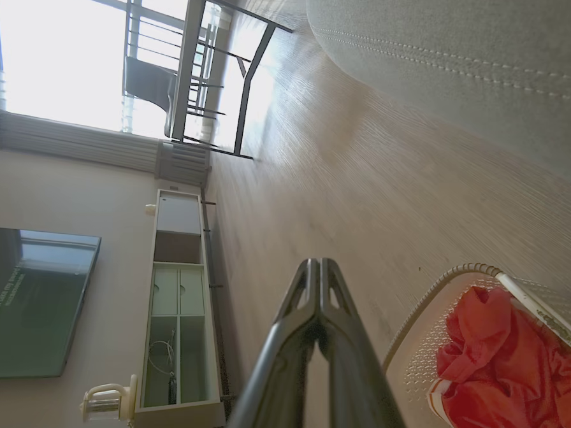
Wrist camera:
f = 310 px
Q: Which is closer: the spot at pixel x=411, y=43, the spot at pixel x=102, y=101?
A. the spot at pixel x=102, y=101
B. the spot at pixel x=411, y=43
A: B
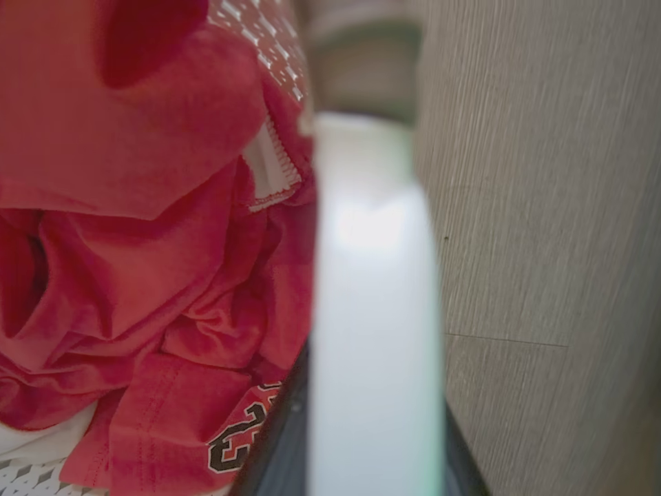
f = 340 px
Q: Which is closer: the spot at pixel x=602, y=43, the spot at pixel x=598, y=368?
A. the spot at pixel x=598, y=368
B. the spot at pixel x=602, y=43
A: B
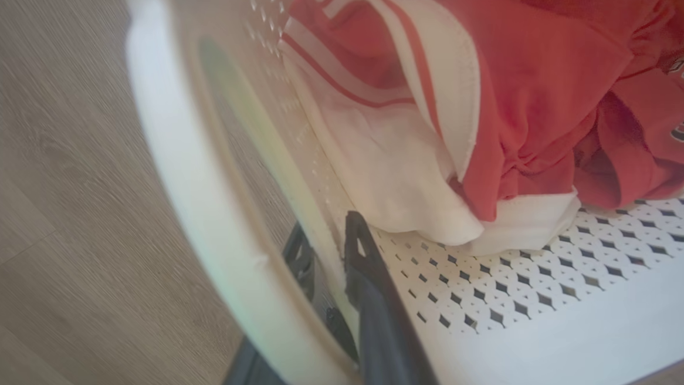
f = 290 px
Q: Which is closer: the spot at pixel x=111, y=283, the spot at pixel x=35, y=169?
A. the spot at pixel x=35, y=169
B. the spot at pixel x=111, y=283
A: A
